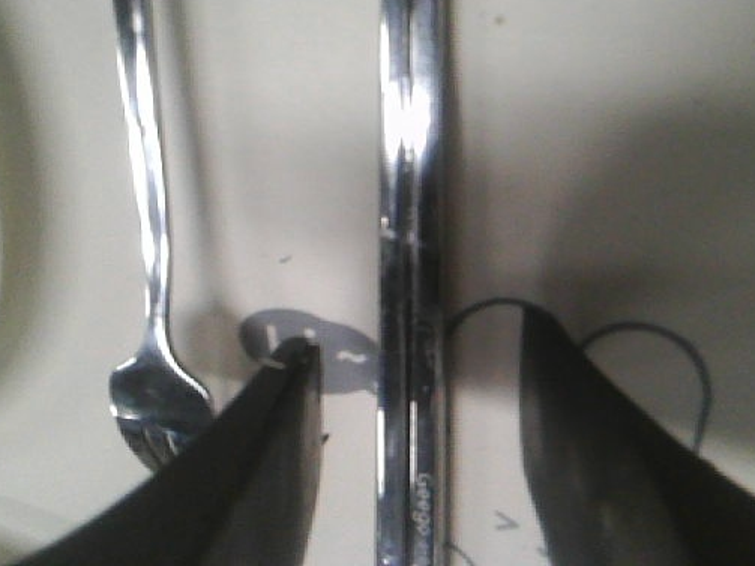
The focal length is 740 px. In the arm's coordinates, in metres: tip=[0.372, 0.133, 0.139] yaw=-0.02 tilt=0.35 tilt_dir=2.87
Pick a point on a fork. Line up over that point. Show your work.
Fork: pixel (159, 401)
Going straight down, the gripper lands at: (464, 333)
Gap right in the image ≈ -0.059 m
Gap up in the image ≈ -0.016 m
Image right, in the arm's axes = (cos(yaw), sin(yaw)) = (cos(-0.02), sin(-0.02)) = (1.000, -0.020)
Image up, in the arm's axes = (-sin(yaw), cos(yaw)) = (0.020, 1.000)
Move = gap right × image right + gap up × image up = -0.059 × (1.000, -0.020) + (-0.016) × (0.020, 1.000) = (-0.059, -0.015) m
Goal = tip + move = (0.372, 0.133) + (-0.059, -0.015) = (0.313, 0.118) m
Distance to move = √((-0.059)² + (-0.015)²) = 0.061 m
Already lined up (within 0.02 m)? 0.061 ≥ 0.02, so no
